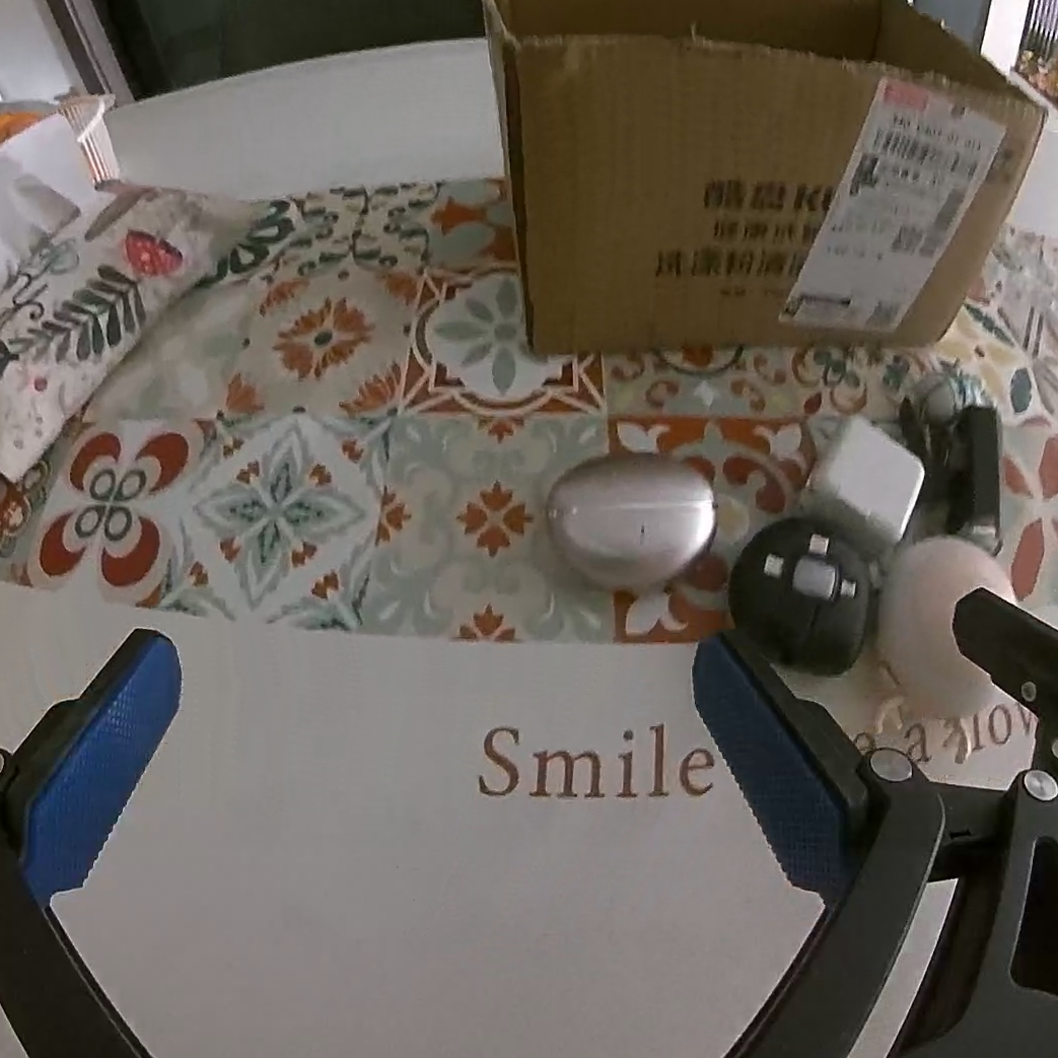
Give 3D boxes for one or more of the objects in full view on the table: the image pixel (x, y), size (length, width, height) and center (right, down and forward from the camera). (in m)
- white cube: [866, 484]; [0.048, 0.045, 0.030]; [0.137, -0.010, 0.233] m

